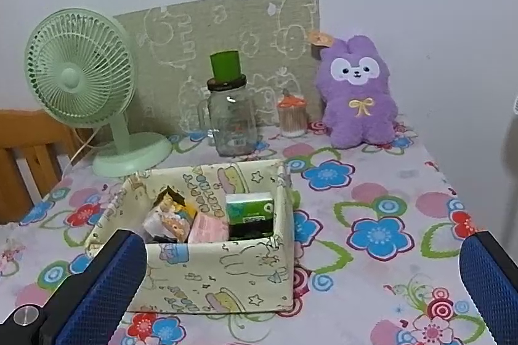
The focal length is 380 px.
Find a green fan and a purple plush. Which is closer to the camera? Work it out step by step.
Green fan: pixel (80, 69), depth: about 53.1 cm
Purple plush: pixel (351, 80), depth: about 67.7 cm
Comparison: 53.1 < 67.7
Closer to the camera: green fan
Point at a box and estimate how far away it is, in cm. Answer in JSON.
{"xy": [234, 275], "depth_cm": 31.9}
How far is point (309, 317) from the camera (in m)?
0.337
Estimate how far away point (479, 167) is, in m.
0.872
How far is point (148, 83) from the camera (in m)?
0.782
